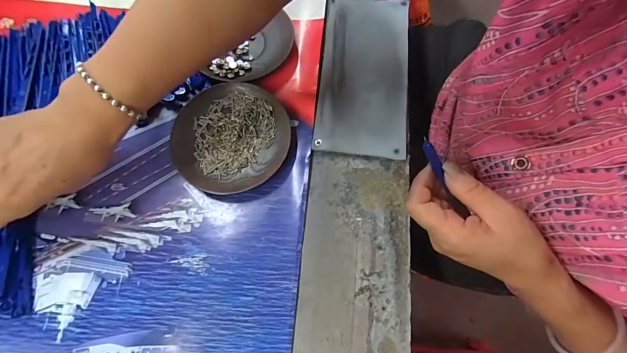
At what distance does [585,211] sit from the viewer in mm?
232

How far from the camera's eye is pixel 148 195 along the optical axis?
307 millimetres

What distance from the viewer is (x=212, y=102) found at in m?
0.327

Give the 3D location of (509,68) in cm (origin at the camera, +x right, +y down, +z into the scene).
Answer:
(14.3, -7.9, 22.8)

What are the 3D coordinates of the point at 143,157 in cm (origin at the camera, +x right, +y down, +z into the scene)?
(-17.3, -1.9, 31.9)

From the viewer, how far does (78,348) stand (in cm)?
26.3

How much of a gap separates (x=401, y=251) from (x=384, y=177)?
0.072 metres

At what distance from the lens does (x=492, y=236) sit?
23.3 cm

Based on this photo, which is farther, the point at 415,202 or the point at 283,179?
the point at 283,179

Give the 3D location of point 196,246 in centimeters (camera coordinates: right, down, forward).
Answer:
(-10.8, 6.5, 29.0)

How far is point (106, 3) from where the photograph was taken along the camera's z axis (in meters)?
0.381

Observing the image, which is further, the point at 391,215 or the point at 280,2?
the point at 391,215

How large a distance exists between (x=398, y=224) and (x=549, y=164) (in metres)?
0.134

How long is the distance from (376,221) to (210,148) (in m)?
0.179

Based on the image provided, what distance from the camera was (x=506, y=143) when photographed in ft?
0.947

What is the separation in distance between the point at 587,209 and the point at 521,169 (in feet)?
0.191

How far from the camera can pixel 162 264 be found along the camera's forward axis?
0.285 meters

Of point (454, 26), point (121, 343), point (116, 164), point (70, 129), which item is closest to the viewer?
point (70, 129)

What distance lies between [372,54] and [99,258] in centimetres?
34.3

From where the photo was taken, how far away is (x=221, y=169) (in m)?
0.304

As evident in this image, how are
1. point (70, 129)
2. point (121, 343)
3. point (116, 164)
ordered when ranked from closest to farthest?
1. point (70, 129)
2. point (121, 343)
3. point (116, 164)

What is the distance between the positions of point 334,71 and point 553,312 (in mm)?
293

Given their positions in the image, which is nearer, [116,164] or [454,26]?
[116,164]
